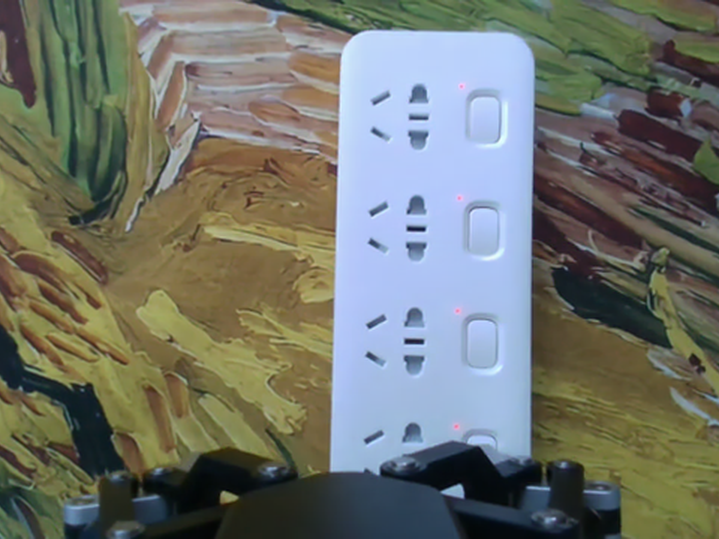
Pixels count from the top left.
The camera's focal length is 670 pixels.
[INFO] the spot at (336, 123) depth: 28.1 cm
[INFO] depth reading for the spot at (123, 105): 27.9 cm
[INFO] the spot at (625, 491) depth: 27.7 cm
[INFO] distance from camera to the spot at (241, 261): 27.7 cm
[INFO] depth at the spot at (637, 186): 28.3 cm
